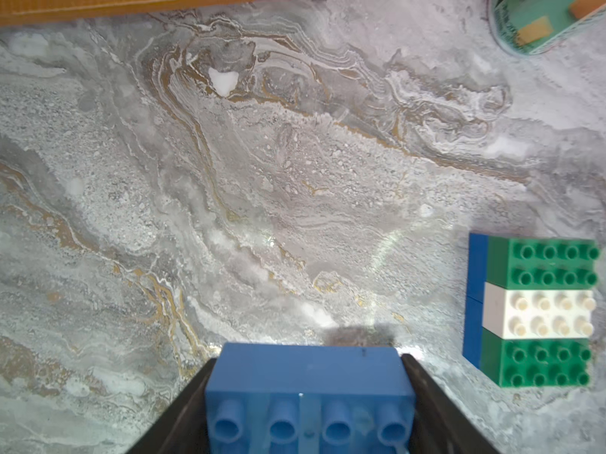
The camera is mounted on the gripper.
| the spot at pixel <161, 314> z-depth | 19 centimeters. |
| nearer to lens (the spot at pixel <233, 407> / the spot at pixel <373, 108>) | The spot at pixel <233, 407>. |
| estimated 3D distance, the spot at pixel <233, 407> to the spot at pixel <161, 314> | 15 centimeters. |
| depth to the spot at pixel <75, 107> | 18 centimeters. |
| dist the spot at pixel <247, 213> to the spot at pixel <373, 108> | 12 centimeters. |
| the spot at pixel <247, 289>–the spot at pixel <75, 107> distance | 17 centimeters. |
